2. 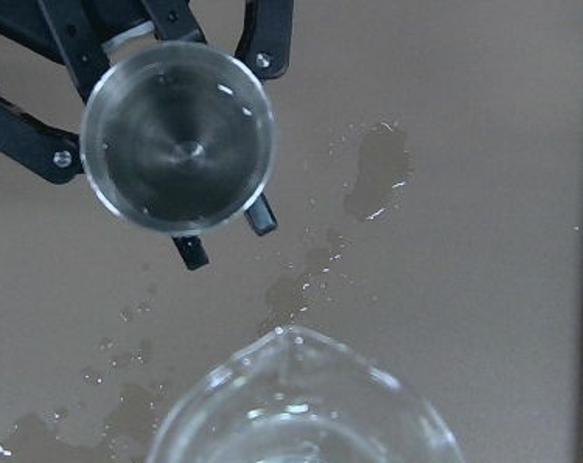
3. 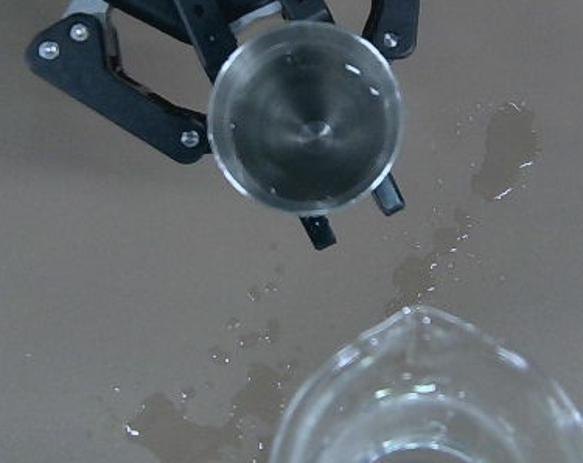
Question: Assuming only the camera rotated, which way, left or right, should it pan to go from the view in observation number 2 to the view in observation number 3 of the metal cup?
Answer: left

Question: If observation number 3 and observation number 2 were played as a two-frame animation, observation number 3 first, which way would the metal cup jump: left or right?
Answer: left

